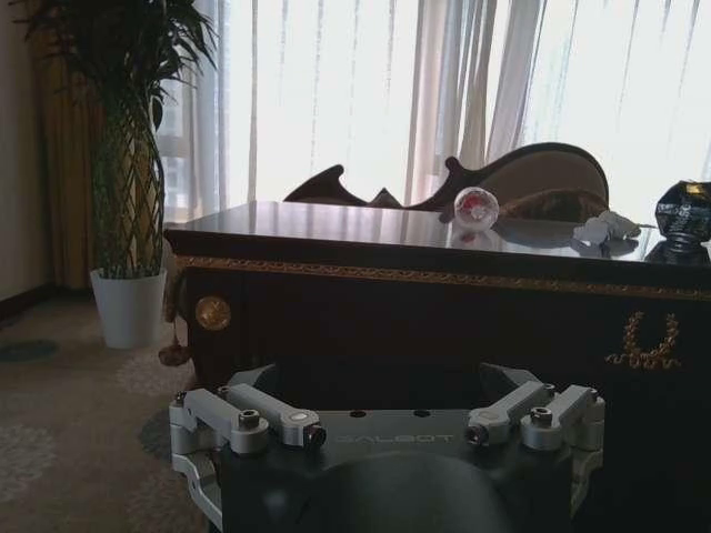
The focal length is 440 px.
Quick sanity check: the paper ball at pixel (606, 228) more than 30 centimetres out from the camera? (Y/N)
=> Y
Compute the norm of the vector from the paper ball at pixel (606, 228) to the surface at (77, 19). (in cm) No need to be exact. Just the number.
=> 207
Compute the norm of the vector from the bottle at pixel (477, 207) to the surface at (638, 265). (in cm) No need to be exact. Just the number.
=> 24
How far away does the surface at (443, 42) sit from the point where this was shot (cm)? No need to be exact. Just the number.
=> 260
